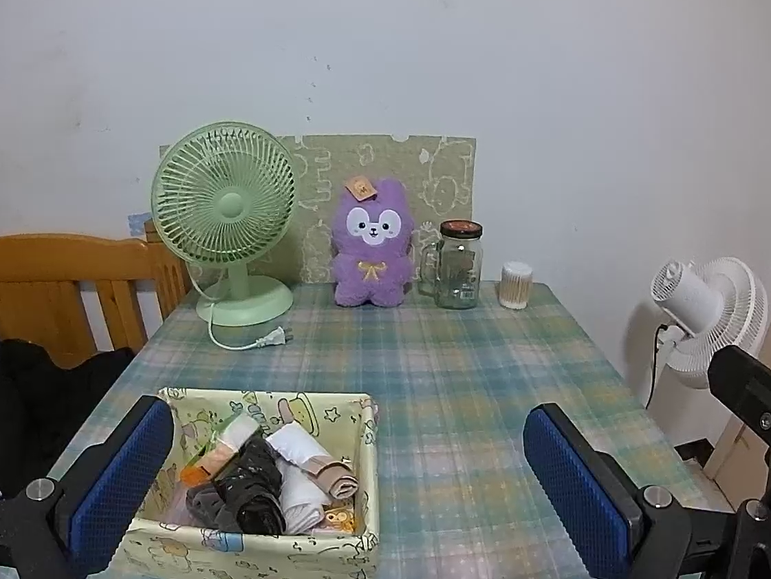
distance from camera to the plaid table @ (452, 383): 52.5 centimetres.
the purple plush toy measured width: 13.8 centimetres.
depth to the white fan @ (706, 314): 61.2 centimetres.
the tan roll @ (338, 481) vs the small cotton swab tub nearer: The tan roll.
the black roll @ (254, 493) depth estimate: 25.1 centimetres.
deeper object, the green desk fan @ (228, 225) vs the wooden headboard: The wooden headboard.
